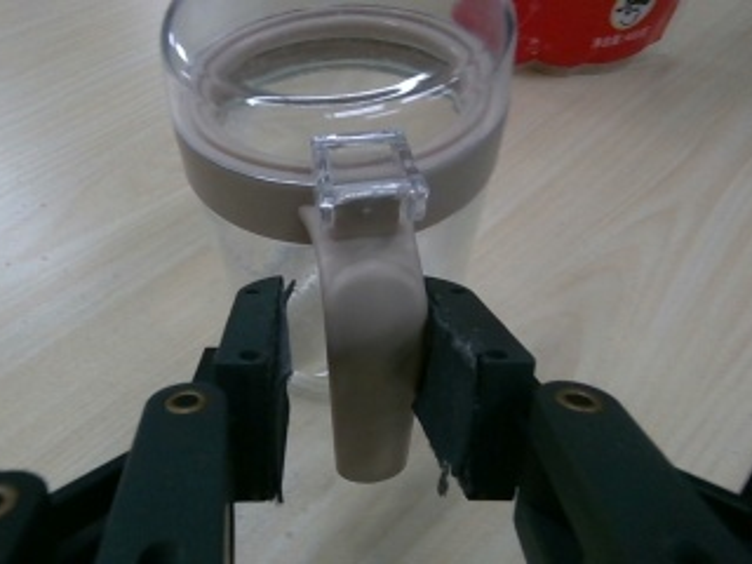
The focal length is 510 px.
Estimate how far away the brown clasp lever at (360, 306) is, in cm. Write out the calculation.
Actual span ≈ 1.8 cm
Edges: (323, 306), (427, 308)
Span in pixels = √((427 - 323)² + (308 - 306)²) = 104 px
Depth = focal length · actual span / span in pixels = 510 · 1.8 / 104 = 8.8 cm
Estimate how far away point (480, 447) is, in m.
0.077
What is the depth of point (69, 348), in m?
0.188
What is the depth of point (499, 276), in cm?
20.0
